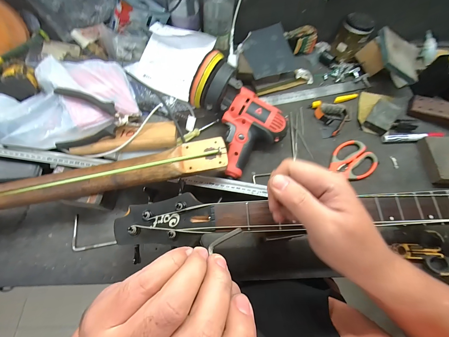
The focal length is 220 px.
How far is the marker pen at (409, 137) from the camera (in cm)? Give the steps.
Edge pixels: (381, 139), (444, 135)
True size across the line of sight ≈ 13.7 cm
Size in pixels = √((444 - 381)² + (139 - 135)²) = 63 px
Depth = focal length · true size / size in pixels = 220 · 13.7 / 63 = 47.8 cm
